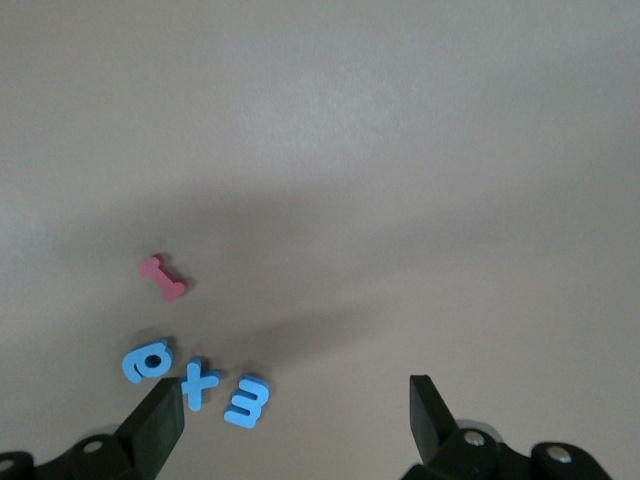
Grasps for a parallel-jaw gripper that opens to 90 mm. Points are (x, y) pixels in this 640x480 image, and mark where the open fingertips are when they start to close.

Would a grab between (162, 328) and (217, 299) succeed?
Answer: No

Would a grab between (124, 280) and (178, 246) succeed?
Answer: Yes

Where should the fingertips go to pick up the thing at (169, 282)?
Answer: [[120, 241], [209, 307]]

